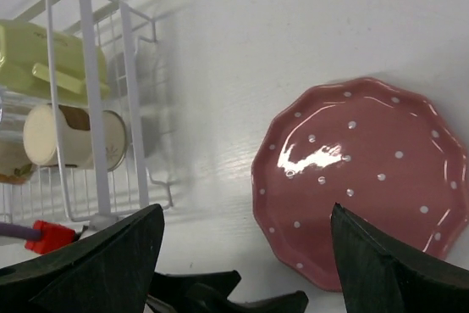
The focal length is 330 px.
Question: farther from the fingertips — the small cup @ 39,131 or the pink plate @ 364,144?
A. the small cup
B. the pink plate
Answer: A

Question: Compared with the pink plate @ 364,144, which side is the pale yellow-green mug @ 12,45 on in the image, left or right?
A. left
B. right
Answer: A

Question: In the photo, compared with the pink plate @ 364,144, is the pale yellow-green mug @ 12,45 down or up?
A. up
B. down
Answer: A

